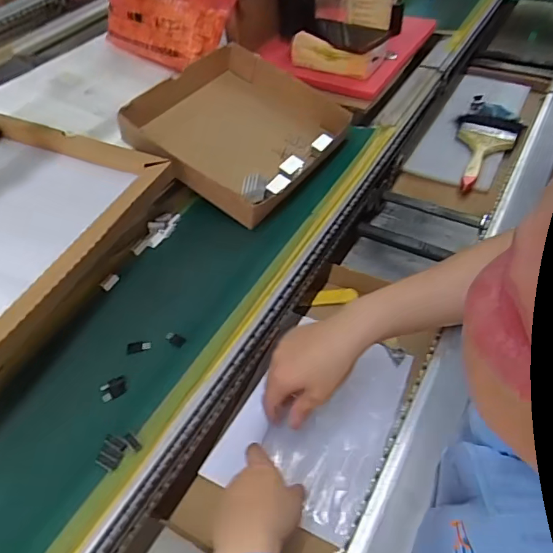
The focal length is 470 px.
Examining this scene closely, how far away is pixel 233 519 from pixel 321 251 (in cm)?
31.0

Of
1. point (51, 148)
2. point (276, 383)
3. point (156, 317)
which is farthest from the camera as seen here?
point (51, 148)

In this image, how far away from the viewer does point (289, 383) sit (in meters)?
0.44

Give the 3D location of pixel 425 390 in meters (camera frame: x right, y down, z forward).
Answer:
(0.132, 0.101, 0.416)

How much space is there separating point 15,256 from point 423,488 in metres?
0.42

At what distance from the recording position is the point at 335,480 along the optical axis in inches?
18.72

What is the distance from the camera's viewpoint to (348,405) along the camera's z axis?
0.53 metres

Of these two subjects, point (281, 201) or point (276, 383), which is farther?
point (281, 201)

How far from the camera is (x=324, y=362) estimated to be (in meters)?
0.43

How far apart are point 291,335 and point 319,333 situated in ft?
0.10

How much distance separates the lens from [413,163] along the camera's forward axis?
0.95 metres

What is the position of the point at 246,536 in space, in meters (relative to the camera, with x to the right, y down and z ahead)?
(-0.021, 0.183, 0.331)

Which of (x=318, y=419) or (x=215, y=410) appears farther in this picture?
(x=318, y=419)

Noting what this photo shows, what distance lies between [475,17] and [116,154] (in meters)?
0.81

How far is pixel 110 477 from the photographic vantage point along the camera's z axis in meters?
0.38

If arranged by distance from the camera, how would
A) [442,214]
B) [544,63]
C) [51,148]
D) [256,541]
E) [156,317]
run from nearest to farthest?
[256,541] → [156,317] → [51,148] → [442,214] → [544,63]

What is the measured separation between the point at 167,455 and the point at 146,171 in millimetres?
298

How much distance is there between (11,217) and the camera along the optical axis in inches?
19.10

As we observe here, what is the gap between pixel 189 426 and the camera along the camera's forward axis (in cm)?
42.2

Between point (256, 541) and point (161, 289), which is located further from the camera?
point (161, 289)

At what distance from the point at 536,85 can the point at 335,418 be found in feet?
2.69

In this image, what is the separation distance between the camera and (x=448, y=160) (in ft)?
3.10

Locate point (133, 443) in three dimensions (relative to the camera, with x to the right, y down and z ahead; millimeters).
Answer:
(-120, 140, 392)
